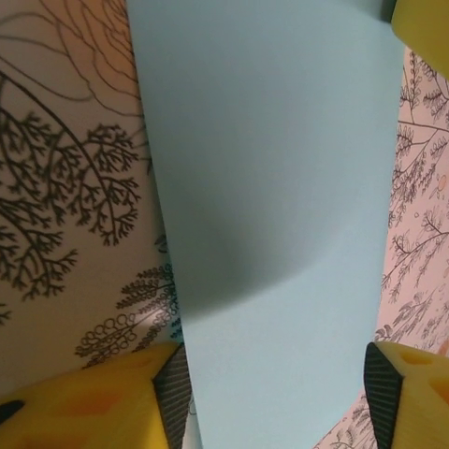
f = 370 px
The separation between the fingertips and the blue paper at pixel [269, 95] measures 3 inches.
